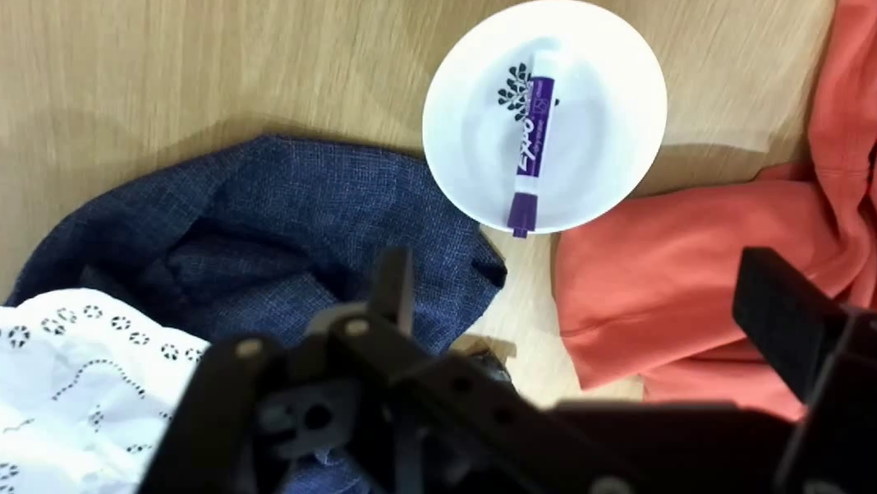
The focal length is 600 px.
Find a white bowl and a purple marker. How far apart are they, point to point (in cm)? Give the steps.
White bowl: pixel (614, 124), depth ≈ 39.3 cm
Purple marker: pixel (535, 128), depth ≈ 36.6 cm
Gap in the image plane ≈ 5.5 cm
Depth gap = 39.3 − 36.6 = 2.7 cm
Total distance = √(gap in the image plane² + depth gap²) = √(5.5² + 2.7²) = 6.1 cm
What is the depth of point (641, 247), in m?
0.422
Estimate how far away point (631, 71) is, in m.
0.364
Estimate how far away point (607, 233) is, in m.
0.424
